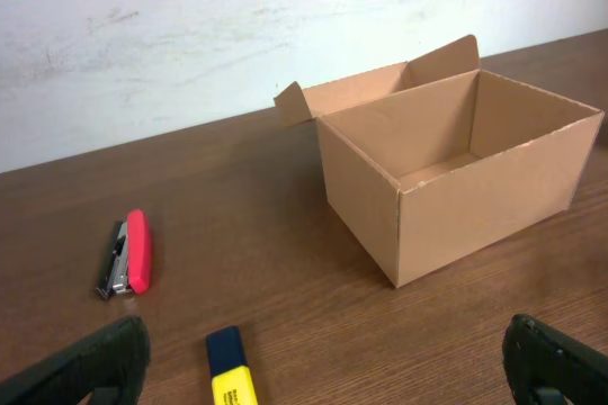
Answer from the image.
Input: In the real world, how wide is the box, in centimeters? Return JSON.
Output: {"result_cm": 22.1}
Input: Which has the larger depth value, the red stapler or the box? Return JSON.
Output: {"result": "box"}
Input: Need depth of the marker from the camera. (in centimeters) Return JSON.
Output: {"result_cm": 23.2}
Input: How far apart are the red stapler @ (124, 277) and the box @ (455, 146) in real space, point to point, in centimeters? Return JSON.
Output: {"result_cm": 36.9}
